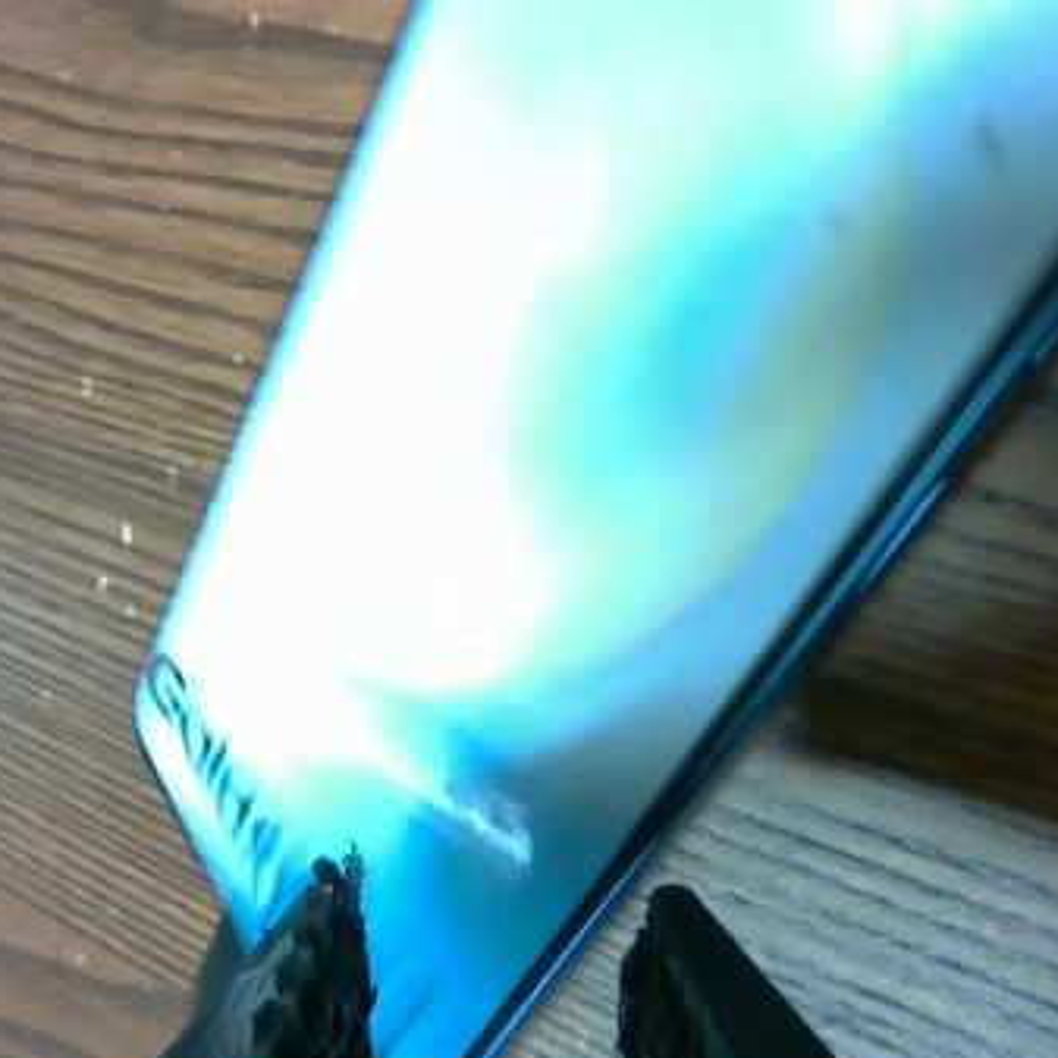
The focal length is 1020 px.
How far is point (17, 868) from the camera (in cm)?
18.7
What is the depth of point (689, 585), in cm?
10.7
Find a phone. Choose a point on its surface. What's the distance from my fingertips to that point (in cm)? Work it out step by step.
Where the fingertips would meet: pixel (522, 934), depth ≈ 9.5 cm
Phone: pixel (733, 230), depth ≈ 9.6 cm
Forward = object depth - fingertip depth = 9.6 - 9.5 = 0.1 cm
Right of the fingertips ≈ 2.0 cm
Down from the fingertips ≈ -6.6 cm
Straight-line distance = √(forward² + right² + down²) = √(0.1² + 2.0² + (-6.6)²) = 6.9 cm
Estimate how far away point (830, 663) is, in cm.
11.1
